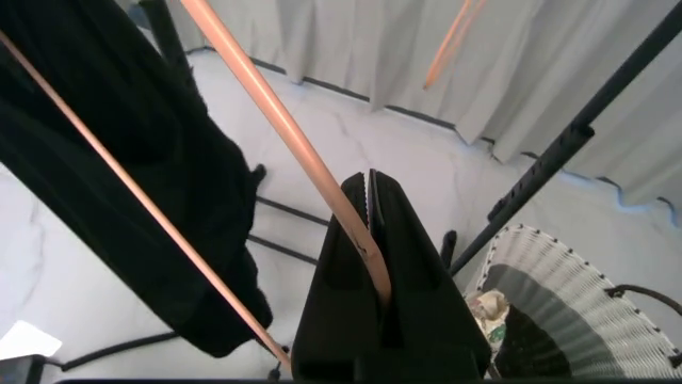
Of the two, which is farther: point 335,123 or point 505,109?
point 335,123

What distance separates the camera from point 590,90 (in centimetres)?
106.5

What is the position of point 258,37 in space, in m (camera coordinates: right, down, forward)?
(-0.343, -0.680, 1.504)

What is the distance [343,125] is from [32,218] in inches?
44.98

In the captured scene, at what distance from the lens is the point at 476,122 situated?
1309mm

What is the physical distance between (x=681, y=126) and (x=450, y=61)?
2.410ft

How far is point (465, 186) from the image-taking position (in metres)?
1.313

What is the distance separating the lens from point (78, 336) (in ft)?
3.173

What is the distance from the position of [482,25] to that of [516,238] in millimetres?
734

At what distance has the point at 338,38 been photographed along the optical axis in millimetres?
1371

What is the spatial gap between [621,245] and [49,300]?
6.156 feet

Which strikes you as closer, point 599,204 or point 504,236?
point 504,236

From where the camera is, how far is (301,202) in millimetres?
1244

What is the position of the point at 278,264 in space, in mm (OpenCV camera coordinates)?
(-189, 225, 1119)

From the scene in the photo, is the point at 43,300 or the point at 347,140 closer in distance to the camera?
the point at 43,300

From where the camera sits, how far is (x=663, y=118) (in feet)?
3.499

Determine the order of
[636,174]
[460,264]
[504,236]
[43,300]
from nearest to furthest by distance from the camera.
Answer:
[504,236], [460,264], [43,300], [636,174]

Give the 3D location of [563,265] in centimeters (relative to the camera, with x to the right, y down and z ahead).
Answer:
(47.5, 14.9, 72.2)

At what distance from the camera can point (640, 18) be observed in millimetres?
858

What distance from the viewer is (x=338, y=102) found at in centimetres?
149.5

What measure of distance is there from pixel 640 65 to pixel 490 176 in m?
0.976

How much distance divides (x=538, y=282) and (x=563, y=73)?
0.626 meters

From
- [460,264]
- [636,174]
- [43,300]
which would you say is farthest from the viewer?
[636,174]
